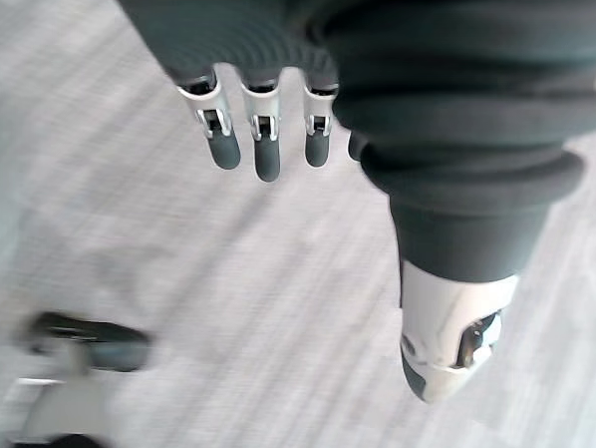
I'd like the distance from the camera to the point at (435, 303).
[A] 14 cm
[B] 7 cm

B

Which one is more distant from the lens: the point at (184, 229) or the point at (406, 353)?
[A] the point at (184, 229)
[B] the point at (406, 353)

A

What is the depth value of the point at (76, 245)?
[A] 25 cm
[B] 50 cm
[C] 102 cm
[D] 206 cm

B

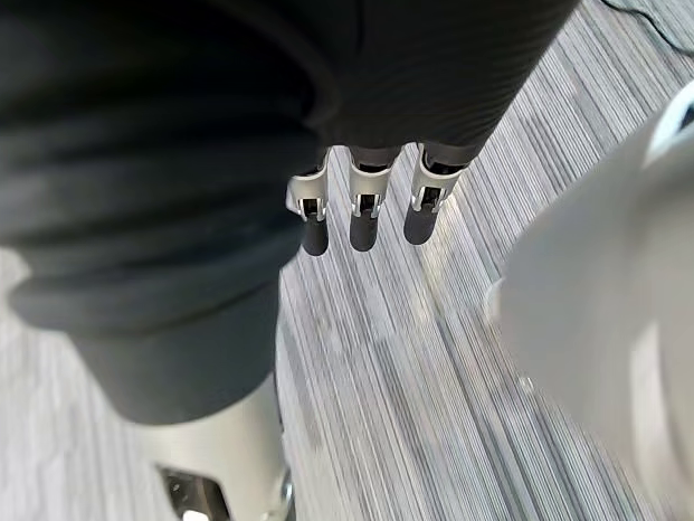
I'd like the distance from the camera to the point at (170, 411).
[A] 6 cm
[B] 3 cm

A

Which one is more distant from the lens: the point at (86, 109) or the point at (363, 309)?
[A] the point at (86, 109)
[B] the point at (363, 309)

B

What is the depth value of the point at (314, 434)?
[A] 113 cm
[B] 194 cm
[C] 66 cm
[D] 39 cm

C

